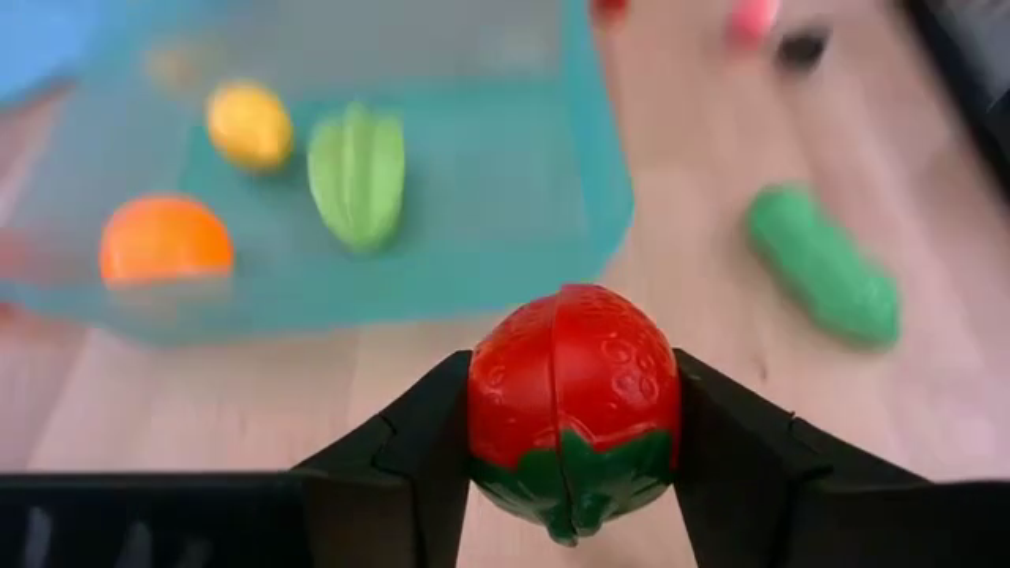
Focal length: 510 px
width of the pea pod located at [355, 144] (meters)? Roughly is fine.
0.05
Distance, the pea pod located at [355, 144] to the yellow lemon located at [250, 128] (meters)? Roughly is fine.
0.07
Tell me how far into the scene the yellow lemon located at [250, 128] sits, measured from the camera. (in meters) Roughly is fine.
0.26
